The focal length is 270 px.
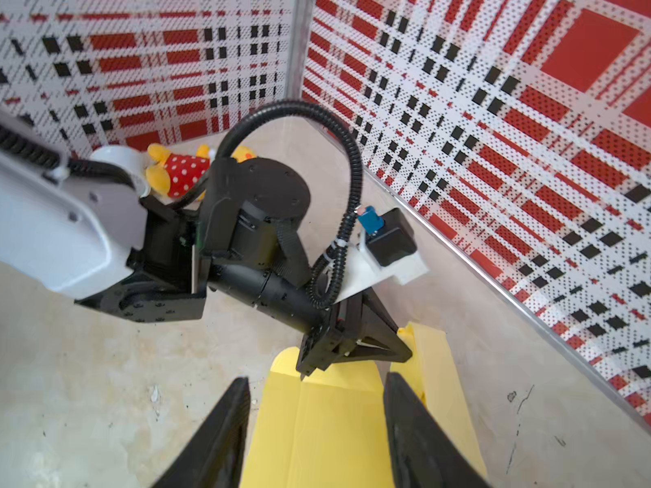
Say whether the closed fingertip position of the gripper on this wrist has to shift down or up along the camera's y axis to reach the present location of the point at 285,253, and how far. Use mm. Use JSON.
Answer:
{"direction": "up", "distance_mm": 42}

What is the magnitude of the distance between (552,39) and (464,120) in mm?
150

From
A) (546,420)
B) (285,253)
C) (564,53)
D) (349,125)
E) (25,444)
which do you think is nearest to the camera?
(285,253)

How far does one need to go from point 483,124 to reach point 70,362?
701 mm

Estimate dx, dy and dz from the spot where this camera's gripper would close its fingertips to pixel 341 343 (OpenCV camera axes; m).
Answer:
(0.018, 0.026, 0.127)

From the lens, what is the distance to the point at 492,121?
486 millimetres

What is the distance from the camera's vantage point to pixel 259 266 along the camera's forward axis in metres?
0.209

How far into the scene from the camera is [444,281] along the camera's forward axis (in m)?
0.537

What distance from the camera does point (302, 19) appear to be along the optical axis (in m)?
0.641

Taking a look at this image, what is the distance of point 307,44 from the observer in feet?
2.243

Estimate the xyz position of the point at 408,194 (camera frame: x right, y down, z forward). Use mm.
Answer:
(202, -113, 682)

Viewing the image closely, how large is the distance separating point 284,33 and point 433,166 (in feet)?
1.529

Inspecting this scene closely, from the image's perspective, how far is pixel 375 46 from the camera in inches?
22.38

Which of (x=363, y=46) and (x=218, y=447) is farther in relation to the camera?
(x=363, y=46)

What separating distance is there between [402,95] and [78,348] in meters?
0.673

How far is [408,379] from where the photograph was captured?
0.258 m

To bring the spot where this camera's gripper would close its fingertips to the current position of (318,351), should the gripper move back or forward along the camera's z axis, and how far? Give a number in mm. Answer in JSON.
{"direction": "forward", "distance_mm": 130}

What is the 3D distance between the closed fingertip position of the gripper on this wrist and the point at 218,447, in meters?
0.037

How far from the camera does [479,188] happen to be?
55.5cm

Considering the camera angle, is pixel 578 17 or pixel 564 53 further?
pixel 564 53

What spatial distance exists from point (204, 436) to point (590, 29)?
0.560 meters

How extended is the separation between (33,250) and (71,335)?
0.929 feet

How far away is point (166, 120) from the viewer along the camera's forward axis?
59.4 cm

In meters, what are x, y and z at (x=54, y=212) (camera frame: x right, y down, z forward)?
(-0.137, -0.015, 0.132)

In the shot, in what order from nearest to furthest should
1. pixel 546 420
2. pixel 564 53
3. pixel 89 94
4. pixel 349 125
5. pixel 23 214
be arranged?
pixel 23 214
pixel 564 53
pixel 546 420
pixel 89 94
pixel 349 125

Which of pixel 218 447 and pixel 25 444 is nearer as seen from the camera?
pixel 218 447

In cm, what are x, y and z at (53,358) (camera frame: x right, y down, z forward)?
(-32.8, 12.9, 32.0)
